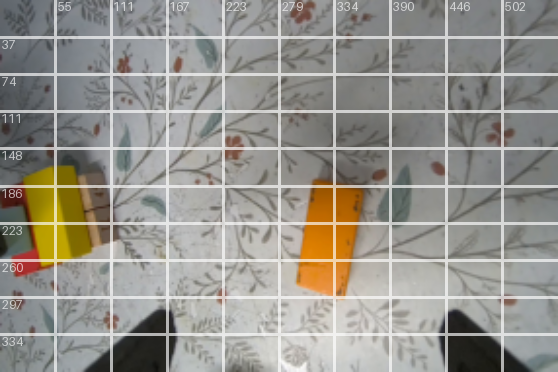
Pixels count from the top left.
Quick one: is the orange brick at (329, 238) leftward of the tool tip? no
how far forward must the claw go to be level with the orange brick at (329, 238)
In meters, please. 0.057 m
